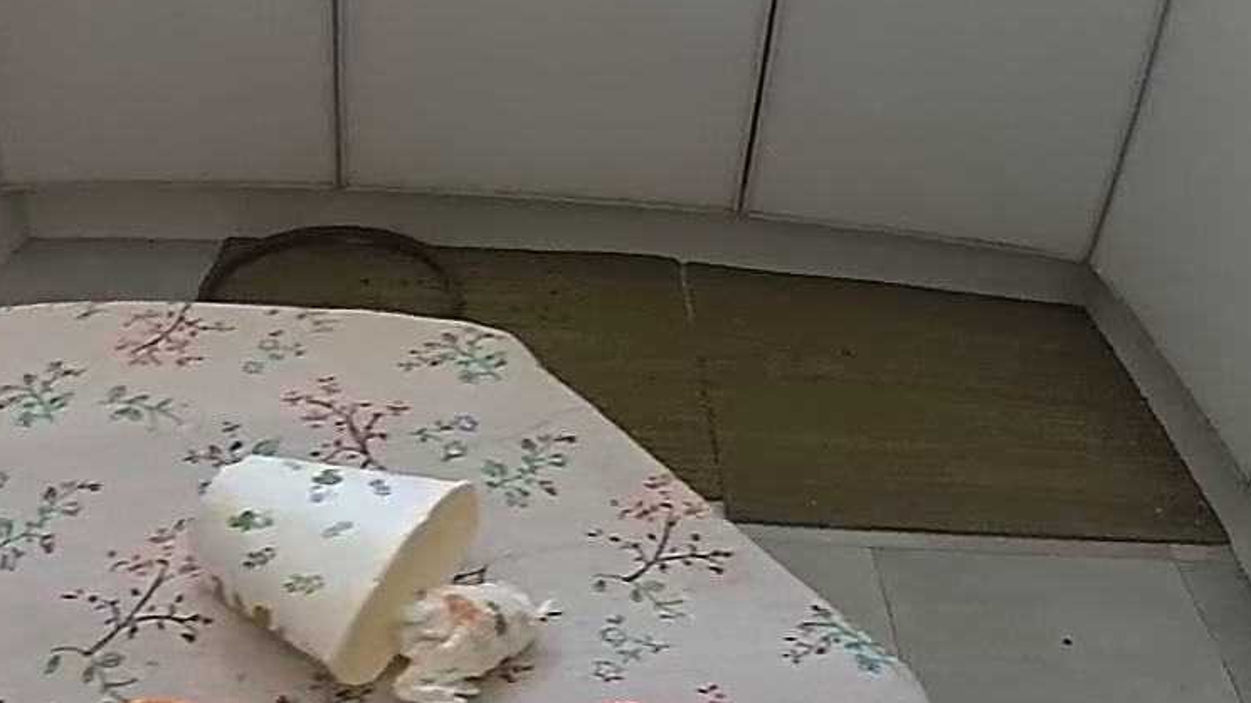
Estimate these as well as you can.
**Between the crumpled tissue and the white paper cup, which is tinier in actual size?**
The crumpled tissue

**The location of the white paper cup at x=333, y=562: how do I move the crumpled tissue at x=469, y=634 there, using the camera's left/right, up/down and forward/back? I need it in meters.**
Left 0.043 m, up 0.023 m, back 0.003 m

